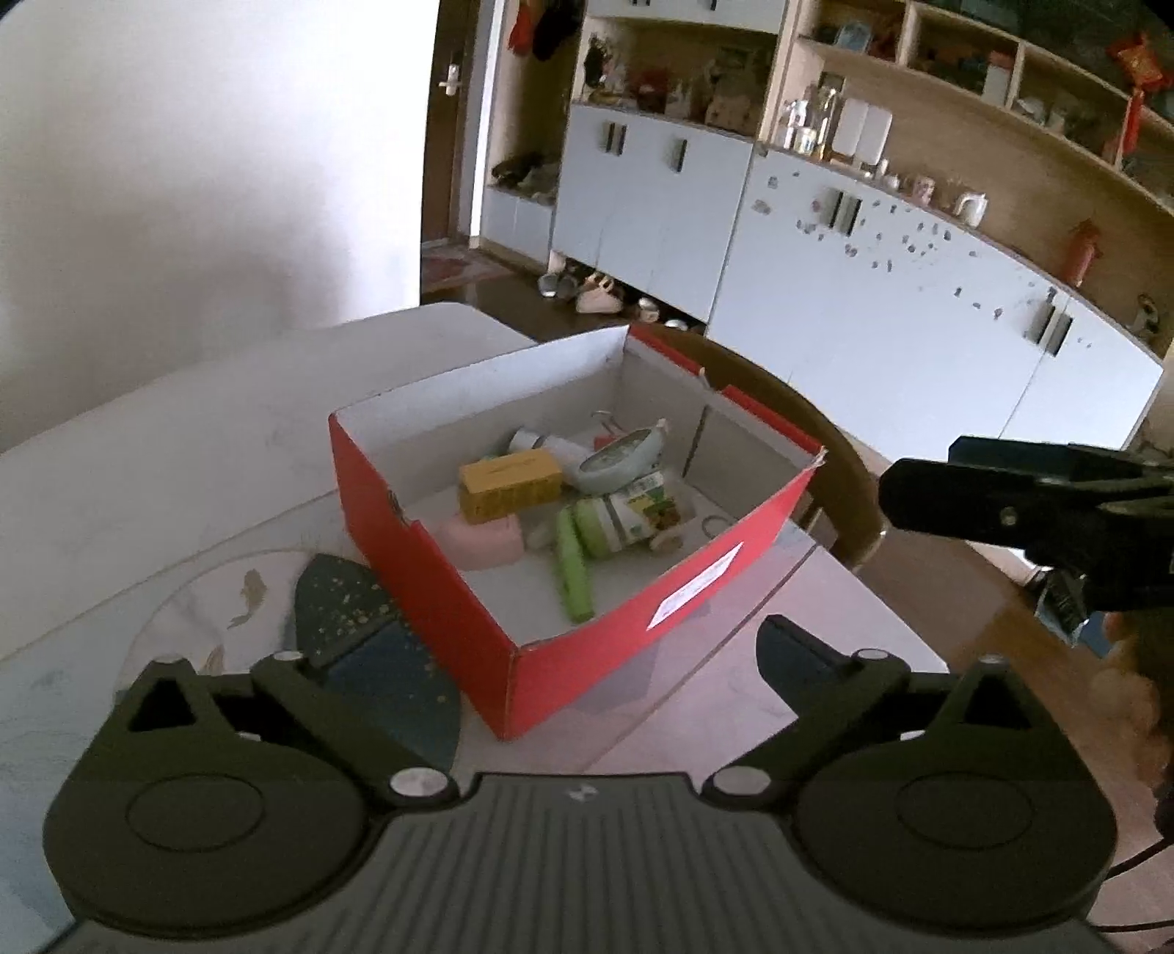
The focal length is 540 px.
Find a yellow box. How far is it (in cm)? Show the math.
Pixel: (507, 485)
Endpoints: (459, 497), (561, 471)
Size in pixels = √((561 - 459)² + (497 - 471)²) = 105 px
Physical size ≈ 8.0 cm
Distance = focal length · physical size / size in pixels = 540 · 8.0 / 105 = 41.1 cm
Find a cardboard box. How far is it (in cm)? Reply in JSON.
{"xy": [560, 392], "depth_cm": 48.6}
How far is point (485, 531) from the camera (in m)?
0.406
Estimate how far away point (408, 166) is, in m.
1.007
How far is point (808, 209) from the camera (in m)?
1.610
